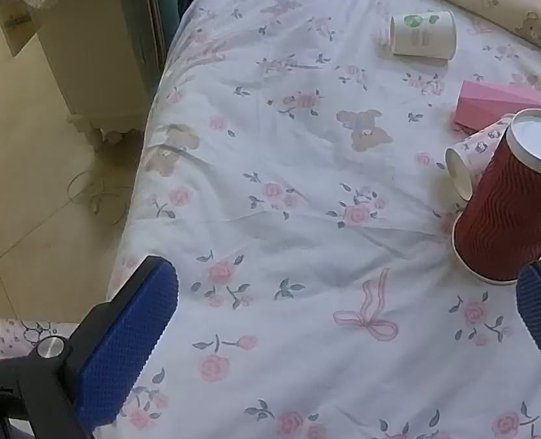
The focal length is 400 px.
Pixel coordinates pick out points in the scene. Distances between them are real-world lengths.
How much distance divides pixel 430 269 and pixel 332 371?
0.374 ft

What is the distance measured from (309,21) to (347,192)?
0.989 feet

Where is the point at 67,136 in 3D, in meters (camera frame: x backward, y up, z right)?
(-1.117, 0.225, -0.640)

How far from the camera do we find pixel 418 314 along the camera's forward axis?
275mm

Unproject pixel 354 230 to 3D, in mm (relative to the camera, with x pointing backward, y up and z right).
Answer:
(-325, -9, 69)

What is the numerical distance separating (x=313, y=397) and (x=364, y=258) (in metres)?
0.12

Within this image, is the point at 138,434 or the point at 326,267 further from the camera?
the point at 326,267

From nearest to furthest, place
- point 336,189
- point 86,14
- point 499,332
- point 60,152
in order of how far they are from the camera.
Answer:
point 499,332, point 336,189, point 86,14, point 60,152

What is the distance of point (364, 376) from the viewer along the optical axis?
25.1 centimetres

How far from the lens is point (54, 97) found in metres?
1.24

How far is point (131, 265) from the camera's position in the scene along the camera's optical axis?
0.30 meters

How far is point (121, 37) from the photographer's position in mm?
710

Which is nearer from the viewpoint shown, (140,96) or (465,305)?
(465,305)

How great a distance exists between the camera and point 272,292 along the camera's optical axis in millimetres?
299

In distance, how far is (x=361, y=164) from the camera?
36.4 cm

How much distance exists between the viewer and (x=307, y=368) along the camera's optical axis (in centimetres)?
25.6

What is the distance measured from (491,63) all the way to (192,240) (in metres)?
0.45

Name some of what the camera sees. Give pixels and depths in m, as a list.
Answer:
- red ribbed cup [512,213]: 0.236 m
- bed [304,224]: 0.329 m
